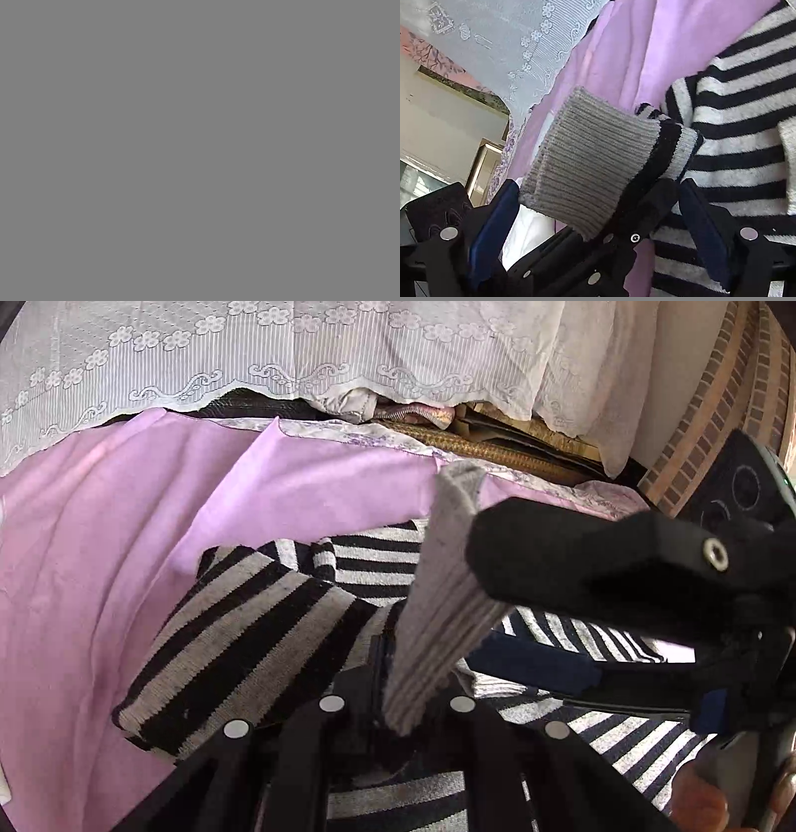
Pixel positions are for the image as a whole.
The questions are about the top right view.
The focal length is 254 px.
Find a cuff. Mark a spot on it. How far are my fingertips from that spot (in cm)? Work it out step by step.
Where the fingertips would meet: at (602, 185), depth ≈ 12.9 cm
Cuff: at (590, 165), depth ≈ 12.3 cm
Forward = object depth − fingertip depth = 12.3 − 12.9 = -0.6 cm
Right of the fingertips ≈ -0.6 cm
Down from the fingertips ≈ -1.2 cm
Distance = √(forward² + right² + down²) = √((-0.6)² + (-0.6)² + (-1.2)²) = 1.5 cm
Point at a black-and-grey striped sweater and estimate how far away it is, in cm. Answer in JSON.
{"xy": [783, 103], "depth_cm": 15.6}
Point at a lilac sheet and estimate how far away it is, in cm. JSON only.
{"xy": [681, 21], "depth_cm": 32.3}
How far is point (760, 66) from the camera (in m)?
0.188
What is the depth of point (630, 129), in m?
0.125
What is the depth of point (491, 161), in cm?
164.3
